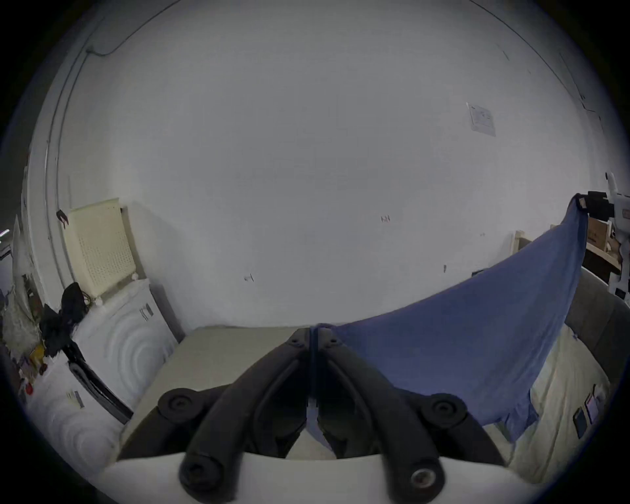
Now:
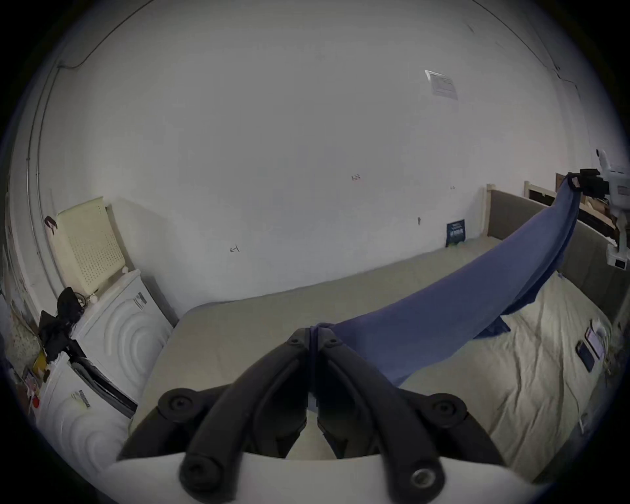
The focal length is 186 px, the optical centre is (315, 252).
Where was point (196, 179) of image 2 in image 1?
[215, 200]
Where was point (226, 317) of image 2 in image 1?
[233, 345]
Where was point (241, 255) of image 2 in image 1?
[255, 285]
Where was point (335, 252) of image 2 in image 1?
[354, 294]
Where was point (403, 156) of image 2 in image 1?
[438, 199]
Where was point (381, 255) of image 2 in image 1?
[400, 301]
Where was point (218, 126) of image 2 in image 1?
[243, 146]
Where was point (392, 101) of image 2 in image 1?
[432, 136]
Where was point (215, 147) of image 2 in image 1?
[238, 168]
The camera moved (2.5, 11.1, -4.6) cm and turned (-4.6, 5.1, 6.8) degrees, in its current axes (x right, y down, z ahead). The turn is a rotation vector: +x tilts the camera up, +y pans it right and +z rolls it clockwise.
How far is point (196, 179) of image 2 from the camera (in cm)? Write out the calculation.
Same point in image 1: (215, 200)
Lens distortion: too large to triangulate
Estimated depth ≈ 70.6 cm
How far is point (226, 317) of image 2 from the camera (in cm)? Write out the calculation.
Same point in image 1: (233, 345)
Lens distortion: too large to triangulate
Estimated depth ≈ 80.2 cm
